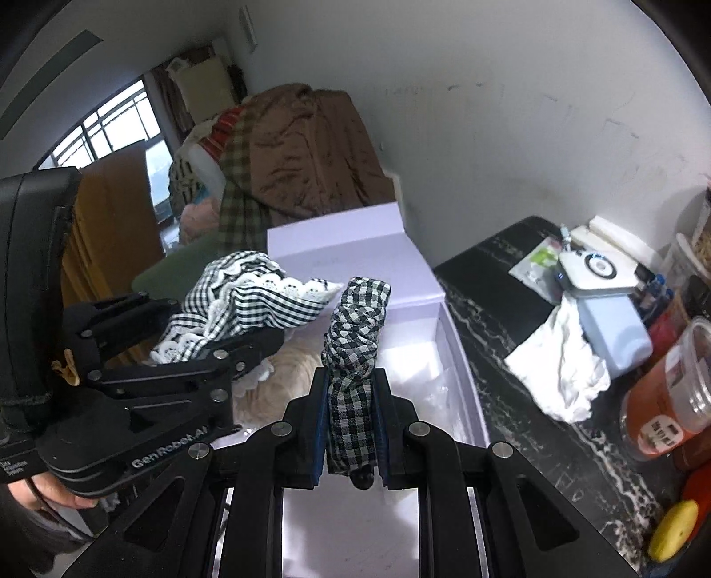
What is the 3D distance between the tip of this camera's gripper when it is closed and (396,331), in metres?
0.112

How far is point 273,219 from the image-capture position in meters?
0.622

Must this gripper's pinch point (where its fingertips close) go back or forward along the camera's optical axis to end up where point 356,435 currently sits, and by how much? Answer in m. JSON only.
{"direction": "back", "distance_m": 0.027}

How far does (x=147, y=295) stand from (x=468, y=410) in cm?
22.7

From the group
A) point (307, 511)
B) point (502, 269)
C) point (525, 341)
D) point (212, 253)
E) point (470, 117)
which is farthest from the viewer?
point (212, 253)

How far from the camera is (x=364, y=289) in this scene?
0.433 feet

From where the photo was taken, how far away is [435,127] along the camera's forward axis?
48.2cm

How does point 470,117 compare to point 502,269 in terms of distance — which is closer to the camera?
point 502,269

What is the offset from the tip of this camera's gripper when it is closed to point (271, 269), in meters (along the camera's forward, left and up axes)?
(0.020, 0.046, 0.056)

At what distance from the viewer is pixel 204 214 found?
826mm

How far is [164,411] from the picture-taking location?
7.7 cm

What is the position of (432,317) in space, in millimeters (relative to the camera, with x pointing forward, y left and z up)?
(223, -68, -11)

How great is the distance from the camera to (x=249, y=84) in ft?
5.578

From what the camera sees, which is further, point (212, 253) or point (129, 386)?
point (212, 253)

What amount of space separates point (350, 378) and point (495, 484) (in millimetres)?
74

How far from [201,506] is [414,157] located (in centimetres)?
72.8

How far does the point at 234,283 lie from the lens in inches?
5.31

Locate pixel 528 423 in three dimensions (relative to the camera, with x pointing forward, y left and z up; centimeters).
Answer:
(17.6, -14.6, -9.8)

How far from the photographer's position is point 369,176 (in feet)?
2.262

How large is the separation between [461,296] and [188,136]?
6.773 feet

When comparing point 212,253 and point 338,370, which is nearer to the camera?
point 338,370

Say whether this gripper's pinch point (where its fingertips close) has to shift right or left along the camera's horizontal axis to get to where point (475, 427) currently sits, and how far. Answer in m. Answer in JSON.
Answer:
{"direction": "right", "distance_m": 0.076}

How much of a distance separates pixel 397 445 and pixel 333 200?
0.673 m

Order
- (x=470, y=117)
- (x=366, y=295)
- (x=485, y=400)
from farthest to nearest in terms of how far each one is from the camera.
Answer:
(x=470, y=117) → (x=485, y=400) → (x=366, y=295)

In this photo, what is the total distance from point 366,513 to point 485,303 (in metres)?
0.230

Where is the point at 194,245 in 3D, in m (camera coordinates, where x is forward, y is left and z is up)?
(0.820, 0.541, 0.203)

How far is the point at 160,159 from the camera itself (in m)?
2.660
